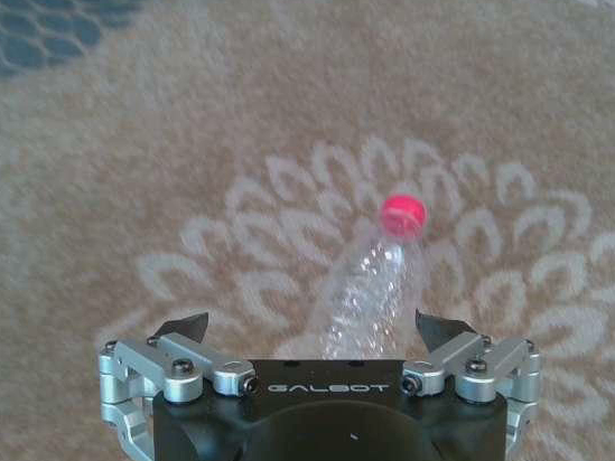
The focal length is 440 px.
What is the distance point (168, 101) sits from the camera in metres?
0.405

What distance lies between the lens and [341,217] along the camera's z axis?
356 millimetres

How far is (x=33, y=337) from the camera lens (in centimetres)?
27.7

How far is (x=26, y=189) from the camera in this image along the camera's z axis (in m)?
0.336

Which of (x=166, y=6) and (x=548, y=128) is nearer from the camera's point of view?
(x=548, y=128)

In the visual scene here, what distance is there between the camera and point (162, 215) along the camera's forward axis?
33.8 centimetres

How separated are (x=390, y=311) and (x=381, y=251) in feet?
0.162

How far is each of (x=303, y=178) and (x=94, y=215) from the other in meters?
0.169

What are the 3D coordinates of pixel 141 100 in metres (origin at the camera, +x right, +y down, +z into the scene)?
(-0.155, -0.122, 0.402)

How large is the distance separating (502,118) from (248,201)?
0.276 m

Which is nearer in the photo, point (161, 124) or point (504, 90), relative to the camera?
point (161, 124)

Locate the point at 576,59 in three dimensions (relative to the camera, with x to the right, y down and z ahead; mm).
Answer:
(314, -200, 516)

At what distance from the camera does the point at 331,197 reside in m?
0.366

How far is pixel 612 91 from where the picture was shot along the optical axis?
0.490m

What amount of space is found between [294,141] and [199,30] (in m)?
0.188

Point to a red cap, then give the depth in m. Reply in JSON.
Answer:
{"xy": [402, 215], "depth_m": 0.344}

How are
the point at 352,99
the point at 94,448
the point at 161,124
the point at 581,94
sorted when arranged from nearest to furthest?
the point at 94,448 < the point at 161,124 < the point at 352,99 < the point at 581,94

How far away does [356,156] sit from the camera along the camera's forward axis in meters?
0.394
